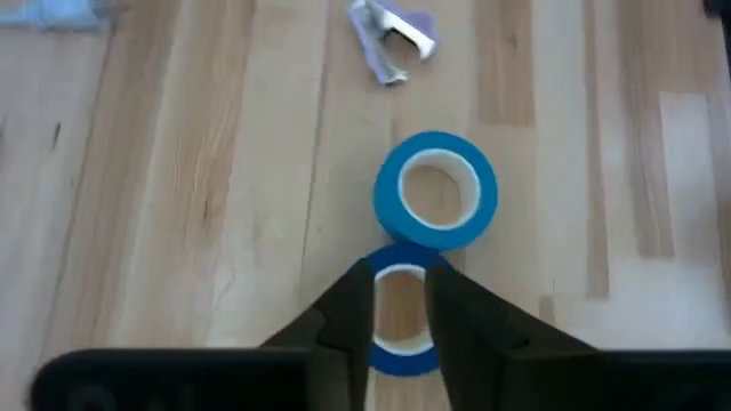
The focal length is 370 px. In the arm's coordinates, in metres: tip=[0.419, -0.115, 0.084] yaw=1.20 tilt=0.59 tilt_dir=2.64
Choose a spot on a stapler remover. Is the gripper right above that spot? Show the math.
Stapler remover: pixel (372, 37)
Going straight down, the gripper lands at: (372, 284)
Offset right in the picture ≈ 0.000 m
Offset up in the picture ≈ 0.142 m
Picture right, in the arm's axes = (cos(yaw), sin(yaw)) = (cos(1.20), sin(1.20)) = (0.362, 0.932)
Picture up, in the arm's axes = (-sin(yaw), cos(yaw)) = (-0.932, 0.362)
Move = offset right × picture right + offset up × picture up = 0.000 × (0.362, 0.932) + 0.142 × (-0.932, 0.362) = (-0.132, 0.051) m
Target = tip + move = (0.419, -0.115) + (-0.132, 0.051) = (0.287, -0.064) m
Distance to move = √((-0.132)² + 0.051²) = 0.142 m
Lined up (within 0.02 m)? 0.142 ≥ 0.02, so no
